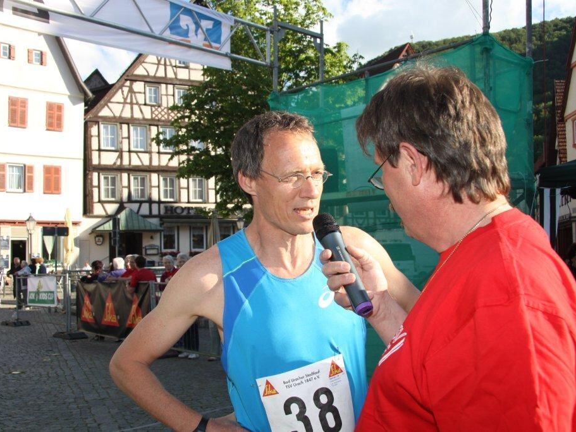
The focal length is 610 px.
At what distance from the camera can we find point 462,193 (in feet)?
4.41

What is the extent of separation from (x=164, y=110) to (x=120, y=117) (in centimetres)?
252

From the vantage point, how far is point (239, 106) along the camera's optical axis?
2086 cm

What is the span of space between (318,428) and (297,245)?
700 mm

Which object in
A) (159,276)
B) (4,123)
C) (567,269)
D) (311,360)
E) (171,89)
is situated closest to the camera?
(567,269)

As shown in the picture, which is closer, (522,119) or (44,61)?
(522,119)

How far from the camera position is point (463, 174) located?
4.38 feet

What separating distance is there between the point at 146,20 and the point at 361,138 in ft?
25.1

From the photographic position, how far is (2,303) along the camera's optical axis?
1979 cm

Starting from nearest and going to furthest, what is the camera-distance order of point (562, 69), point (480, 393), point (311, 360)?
point (480, 393) < point (311, 360) < point (562, 69)

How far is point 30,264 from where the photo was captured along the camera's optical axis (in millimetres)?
23829

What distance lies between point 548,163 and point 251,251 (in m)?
36.2

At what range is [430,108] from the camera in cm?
137

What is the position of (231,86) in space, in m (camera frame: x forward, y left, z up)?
(20.87, 1.94, 4.40)

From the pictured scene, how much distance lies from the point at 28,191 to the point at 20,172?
1.03 metres

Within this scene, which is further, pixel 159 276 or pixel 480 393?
pixel 159 276

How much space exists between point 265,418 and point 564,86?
38.4 m

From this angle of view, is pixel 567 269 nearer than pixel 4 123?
Yes

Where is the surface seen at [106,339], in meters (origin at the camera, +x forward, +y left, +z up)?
(12.16, 3.62, -2.47)

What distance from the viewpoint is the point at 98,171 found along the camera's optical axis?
3395cm

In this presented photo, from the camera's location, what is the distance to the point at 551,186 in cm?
676

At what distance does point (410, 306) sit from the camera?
94.9 inches

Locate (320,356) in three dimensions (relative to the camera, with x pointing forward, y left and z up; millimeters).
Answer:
(2189, -117, -501)
